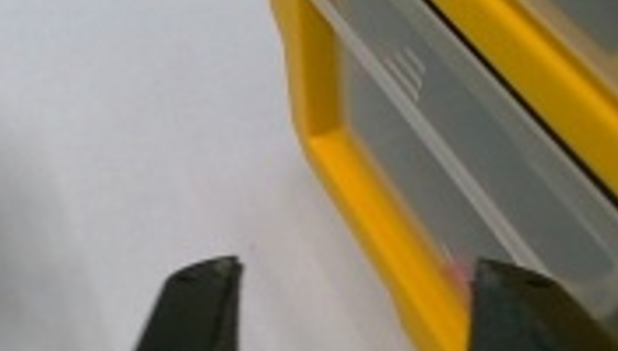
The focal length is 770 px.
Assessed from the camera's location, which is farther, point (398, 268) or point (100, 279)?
point (100, 279)

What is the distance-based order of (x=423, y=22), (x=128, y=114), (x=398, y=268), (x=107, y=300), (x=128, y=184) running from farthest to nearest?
(x=128, y=114) → (x=128, y=184) → (x=107, y=300) → (x=398, y=268) → (x=423, y=22)

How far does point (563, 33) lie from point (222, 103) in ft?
0.62

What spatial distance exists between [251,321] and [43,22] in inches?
6.96

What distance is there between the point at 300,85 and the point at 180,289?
0.15 metres

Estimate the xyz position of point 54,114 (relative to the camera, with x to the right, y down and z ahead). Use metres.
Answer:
(-0.099, -0.023, 0.296)

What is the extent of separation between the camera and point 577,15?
11.6 centimetres

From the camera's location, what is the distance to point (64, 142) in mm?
286

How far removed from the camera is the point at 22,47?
12.68 inches

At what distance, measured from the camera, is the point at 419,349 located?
0.706 ft

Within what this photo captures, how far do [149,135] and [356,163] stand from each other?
90mm

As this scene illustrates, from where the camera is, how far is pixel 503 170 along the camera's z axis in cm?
16.1

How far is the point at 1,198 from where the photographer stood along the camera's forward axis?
27.0cm

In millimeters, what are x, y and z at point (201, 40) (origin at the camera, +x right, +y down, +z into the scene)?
(-44, -54, 317)

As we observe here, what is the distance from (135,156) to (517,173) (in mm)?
161

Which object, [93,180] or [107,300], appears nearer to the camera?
[107,300]

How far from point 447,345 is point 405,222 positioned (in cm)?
3.8

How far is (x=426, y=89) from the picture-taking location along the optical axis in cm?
17.5

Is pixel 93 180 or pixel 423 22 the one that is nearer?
pixel 423 22

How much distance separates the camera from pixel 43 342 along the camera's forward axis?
0.23m

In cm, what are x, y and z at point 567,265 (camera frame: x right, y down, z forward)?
(4.8, 1.7, 14.5)

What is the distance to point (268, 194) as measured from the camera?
0.26 metres

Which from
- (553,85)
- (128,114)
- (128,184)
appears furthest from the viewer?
(128,114)
